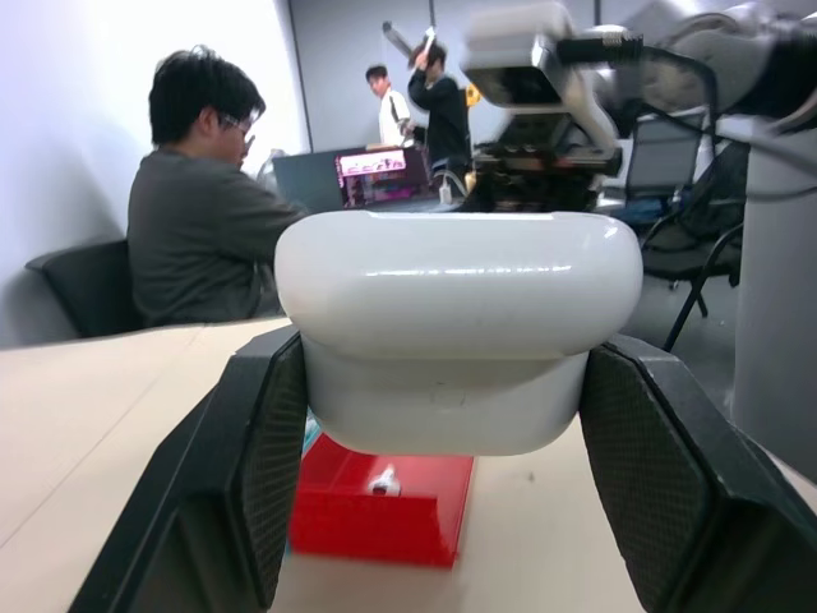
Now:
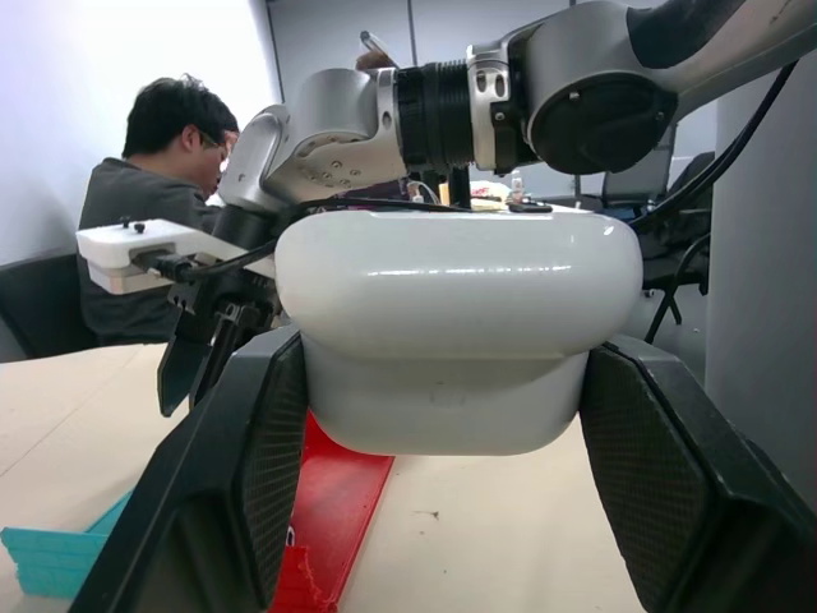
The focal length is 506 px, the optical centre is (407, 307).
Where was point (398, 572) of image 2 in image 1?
[497, 526]
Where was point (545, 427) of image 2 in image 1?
on the gripper
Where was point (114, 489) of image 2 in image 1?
hidden
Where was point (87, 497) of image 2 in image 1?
hidden
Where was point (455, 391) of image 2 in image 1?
moved
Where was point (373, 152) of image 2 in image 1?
moved
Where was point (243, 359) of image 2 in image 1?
on the gripper
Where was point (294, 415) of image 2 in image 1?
on the gripper
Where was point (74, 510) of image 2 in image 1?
hidden
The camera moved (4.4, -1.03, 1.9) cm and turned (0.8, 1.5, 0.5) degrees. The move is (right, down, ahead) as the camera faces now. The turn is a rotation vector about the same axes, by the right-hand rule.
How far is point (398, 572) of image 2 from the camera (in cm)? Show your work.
In image 1: (497, 526)
Lens distortion: small
With the camera's turn undone = (497, 526) rotated by (-0.8, -1.5, -0.5) degrees = (486, 533)
Disparity in x = 486 - 398 = 88 px
Pixels from centre = 486 - 407 = 79 px
Depth = (focal length * move right - pixels from centre * move ahead) / disparity = (506 * 4.4 - 79 * 1.9) / 88 = (2226.4 - 150.1) / 88 = 2076.3 / 88 = 23.6 cm
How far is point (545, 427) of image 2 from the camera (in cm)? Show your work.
In image 1: it moves with the camera, so can't triangulate
Estimated depth ~ 8.9 cm
